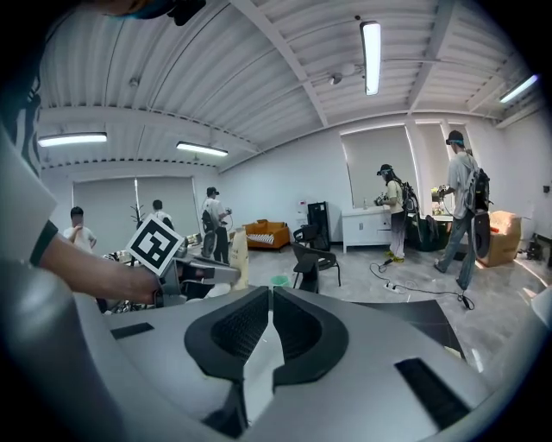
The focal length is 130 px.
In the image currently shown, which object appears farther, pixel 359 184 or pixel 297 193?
pixel 297 193

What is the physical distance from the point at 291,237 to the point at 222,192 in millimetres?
2857

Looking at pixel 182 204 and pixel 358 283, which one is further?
pixel 182 204

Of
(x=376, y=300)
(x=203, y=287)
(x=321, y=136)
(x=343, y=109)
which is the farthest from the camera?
(x=321, y=136)

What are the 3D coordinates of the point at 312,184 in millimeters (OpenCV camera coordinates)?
(887, -852, 2855)

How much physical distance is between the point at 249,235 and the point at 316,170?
7.645 feet

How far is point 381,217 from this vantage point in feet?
6.12

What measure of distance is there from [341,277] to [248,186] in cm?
326.0

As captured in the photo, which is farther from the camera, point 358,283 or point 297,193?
point 297,193

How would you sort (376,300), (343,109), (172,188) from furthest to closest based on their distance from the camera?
(172,188), (343,109), (376,300)

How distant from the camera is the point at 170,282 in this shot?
154mm

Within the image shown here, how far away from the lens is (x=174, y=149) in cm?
240.6

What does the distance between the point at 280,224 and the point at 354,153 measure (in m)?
2.38

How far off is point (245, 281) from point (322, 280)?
5.608 feet

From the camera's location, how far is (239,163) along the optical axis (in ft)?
12.41

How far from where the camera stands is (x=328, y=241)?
100.31 inches

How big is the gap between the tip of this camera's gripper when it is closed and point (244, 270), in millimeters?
154

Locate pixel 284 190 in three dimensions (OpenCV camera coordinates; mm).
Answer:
(260, -786, 3224)

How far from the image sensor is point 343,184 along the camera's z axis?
8.322 ft

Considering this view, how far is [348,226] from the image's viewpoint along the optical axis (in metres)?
2.19

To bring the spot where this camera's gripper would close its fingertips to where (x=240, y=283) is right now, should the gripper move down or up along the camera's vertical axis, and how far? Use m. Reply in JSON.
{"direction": "down", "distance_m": 0.067}

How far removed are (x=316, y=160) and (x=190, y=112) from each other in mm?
2629

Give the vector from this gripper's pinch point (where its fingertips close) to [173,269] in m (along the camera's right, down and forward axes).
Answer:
(-0.141, 0.019, 0.053)

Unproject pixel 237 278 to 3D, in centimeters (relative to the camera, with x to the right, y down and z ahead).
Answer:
(-6.9, 10.9, 23.3)

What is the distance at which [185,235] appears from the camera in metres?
3.36

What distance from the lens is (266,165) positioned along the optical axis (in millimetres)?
3343

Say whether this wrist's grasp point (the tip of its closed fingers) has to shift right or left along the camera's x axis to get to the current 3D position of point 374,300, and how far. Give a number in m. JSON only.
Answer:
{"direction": "right", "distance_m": 1.050}
